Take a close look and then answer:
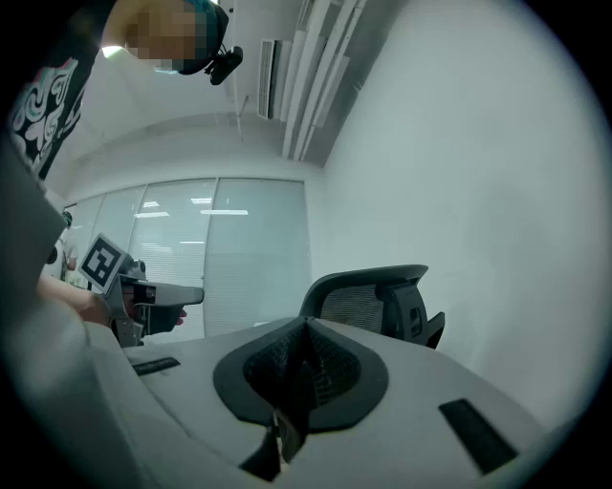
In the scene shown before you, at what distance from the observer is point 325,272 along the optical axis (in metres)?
1.52

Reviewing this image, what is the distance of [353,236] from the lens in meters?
1.20

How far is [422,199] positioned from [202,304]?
1856 mm

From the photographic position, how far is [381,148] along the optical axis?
81.3cm

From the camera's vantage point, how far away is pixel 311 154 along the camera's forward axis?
1.93m

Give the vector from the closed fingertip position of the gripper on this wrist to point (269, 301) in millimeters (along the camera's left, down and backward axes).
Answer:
(356, 516, -1220)

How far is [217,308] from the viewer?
1.19 metres

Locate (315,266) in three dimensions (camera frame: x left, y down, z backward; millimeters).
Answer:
(-91, 254, -1511)

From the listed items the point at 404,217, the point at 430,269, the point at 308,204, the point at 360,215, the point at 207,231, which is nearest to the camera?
the point at 430,269

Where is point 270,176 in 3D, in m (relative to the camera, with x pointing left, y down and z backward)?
(0.453, -0.835, -1.677)

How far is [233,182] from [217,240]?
28.75 inches

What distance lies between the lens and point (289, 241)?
5.027 feet

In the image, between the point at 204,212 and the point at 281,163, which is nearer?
the point at 204,212

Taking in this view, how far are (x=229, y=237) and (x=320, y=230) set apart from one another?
1002 millimetres

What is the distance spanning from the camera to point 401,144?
2.120 feet

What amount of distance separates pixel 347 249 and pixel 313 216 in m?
0.61

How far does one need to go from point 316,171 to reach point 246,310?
190.0cm

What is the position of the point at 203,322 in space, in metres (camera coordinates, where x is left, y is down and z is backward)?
(0.994, 0.766, -1.114)

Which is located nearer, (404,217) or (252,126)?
(404,217)

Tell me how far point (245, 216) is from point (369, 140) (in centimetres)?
137.3

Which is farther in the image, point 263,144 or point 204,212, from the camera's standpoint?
point 263,144

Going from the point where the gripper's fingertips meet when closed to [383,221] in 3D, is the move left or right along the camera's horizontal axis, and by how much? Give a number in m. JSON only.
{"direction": "right", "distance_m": 0.499}

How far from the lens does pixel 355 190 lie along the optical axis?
1.16m

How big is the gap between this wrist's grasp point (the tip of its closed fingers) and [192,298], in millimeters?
198

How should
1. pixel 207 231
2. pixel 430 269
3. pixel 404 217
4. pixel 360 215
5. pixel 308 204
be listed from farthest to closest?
pixel 308 204
pixel 207 231
pixel 360 215
pixel 404 217
pixel 430 269

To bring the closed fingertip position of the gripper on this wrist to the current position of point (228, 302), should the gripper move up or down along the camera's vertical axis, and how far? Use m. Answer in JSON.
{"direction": "down", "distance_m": 0.517}

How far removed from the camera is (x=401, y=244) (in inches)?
28.27
